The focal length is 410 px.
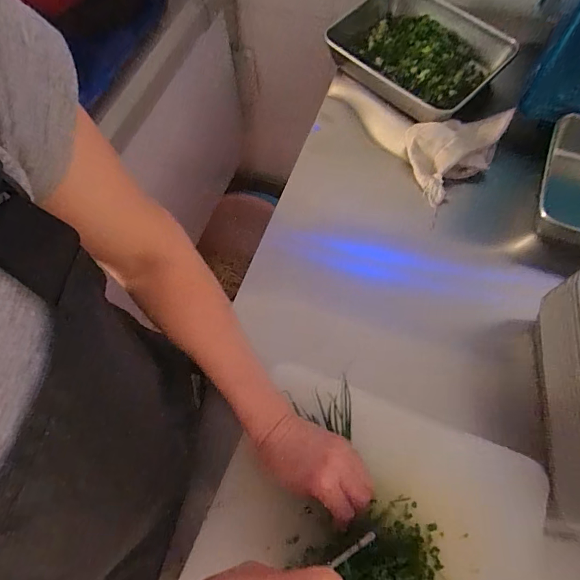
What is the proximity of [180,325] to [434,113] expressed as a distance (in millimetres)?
486

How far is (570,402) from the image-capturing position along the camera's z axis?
0.470 m

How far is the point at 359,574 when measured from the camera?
0.379 m

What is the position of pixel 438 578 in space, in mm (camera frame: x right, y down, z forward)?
(143, 277, 393)

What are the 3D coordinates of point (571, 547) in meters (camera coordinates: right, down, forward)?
(0.315, 0.288, 0.457)

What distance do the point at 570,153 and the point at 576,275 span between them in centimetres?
28.6

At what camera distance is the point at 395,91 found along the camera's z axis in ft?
2.065

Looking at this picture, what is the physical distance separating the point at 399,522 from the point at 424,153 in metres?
0.487

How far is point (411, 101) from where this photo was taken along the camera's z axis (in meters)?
0.617

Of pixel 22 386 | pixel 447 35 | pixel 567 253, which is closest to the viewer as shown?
pixel 22 386

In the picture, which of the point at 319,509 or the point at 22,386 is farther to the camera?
the point at 319,509

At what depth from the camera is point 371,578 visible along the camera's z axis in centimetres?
37.7

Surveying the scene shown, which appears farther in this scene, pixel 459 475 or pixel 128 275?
pixel 459 475

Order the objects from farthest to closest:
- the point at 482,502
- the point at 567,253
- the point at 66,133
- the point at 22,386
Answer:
the point at 567,253 > the point at 482,502 > the point at 66,133 > the point at 22,386

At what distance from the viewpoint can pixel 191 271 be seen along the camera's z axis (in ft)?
1.115

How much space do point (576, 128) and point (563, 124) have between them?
22 millimetres

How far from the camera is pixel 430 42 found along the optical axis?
2.153ft

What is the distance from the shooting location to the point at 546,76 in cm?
54.7

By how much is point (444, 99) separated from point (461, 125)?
0.058 meters

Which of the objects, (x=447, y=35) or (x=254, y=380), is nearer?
(x=254, y=380)

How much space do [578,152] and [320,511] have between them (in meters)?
0.609

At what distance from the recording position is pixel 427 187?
0.591m

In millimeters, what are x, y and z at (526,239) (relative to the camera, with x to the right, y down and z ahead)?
(334, -71, 577)
